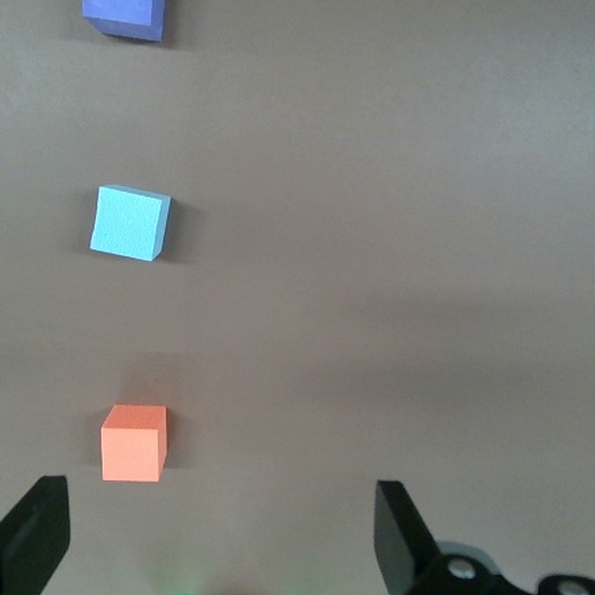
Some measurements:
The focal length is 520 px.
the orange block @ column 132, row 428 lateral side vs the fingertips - left
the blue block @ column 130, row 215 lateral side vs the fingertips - left
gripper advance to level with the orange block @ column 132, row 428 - 39.0 cm
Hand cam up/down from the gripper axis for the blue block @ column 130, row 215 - up
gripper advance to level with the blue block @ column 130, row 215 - 34.7 cm
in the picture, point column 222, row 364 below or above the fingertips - above
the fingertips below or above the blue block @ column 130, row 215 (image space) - below
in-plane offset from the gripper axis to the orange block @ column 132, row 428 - left by 12.4 cm, down by 12.3 cm
